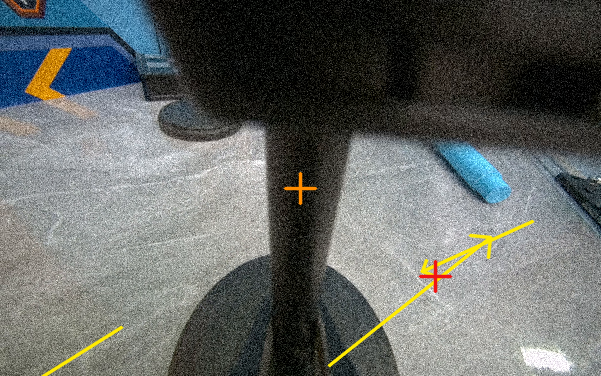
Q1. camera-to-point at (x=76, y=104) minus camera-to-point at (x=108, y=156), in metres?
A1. About 0.082 metres further away.

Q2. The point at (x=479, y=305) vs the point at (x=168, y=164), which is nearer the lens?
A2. Looks like the point at (x=479, y=305).

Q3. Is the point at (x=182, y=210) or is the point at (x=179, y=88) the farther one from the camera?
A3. the point at (x=179, y=88)

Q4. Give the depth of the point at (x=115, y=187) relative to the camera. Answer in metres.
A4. 0.195 metres from the camera.

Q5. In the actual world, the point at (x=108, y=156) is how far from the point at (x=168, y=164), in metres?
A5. They're about 0.064 metres apart.

